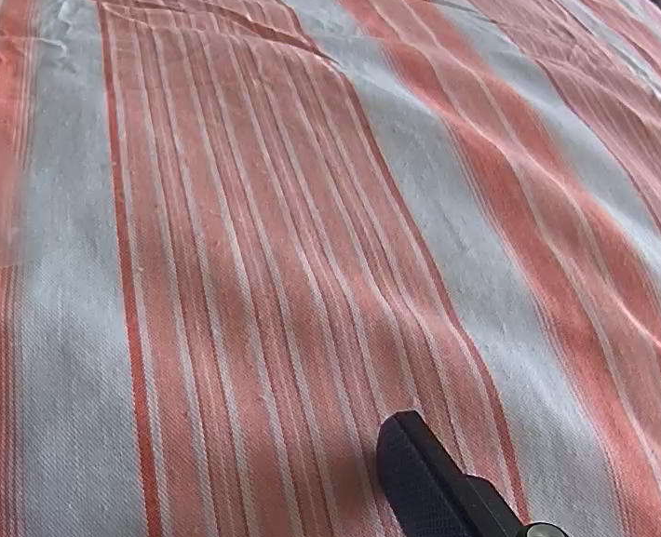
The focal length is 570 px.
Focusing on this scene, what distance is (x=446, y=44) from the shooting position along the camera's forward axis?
21.3 centimetres

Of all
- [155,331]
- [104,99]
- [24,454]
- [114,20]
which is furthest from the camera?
[114,20]

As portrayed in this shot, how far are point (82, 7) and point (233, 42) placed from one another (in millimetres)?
63

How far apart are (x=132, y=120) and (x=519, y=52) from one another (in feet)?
0.54

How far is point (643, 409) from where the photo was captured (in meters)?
0.13

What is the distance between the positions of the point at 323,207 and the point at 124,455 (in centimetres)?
7.8

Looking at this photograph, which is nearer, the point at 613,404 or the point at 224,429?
the point at 224,429

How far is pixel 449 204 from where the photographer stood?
0.15 metres

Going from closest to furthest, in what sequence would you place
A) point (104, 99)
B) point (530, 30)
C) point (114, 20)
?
point (104, 99), point (114, 20), point (530, 30)

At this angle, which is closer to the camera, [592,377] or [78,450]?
[78,450]

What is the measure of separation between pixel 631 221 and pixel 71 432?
0.17 m

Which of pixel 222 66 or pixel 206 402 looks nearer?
pixel 206 402

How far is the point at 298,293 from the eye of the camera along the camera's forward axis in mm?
126

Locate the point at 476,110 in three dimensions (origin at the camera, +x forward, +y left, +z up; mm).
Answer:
(187, -52, 52)

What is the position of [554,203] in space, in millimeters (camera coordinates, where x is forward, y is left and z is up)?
(165, -69, 19)

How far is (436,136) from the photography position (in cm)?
17.1

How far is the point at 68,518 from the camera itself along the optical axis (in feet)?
0.28

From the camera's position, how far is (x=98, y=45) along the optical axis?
172 mm

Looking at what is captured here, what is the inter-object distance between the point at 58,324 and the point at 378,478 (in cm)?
7.2

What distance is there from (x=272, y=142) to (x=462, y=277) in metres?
0.06

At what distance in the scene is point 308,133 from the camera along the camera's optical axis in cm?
16.1

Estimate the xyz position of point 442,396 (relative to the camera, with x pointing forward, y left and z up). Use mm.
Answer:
(119, -25, -27)

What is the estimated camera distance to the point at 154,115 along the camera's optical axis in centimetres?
15.4
